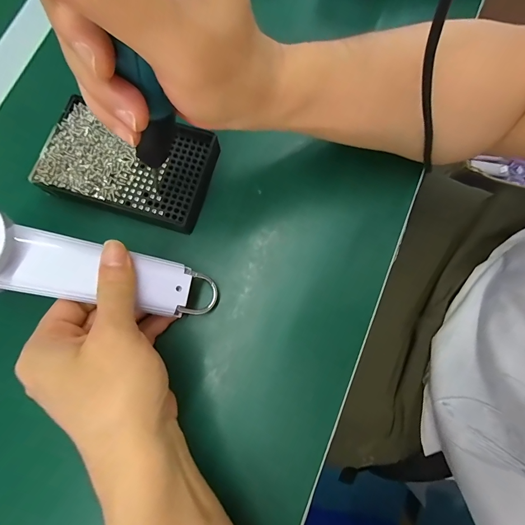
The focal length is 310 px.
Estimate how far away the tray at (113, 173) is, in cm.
27.1
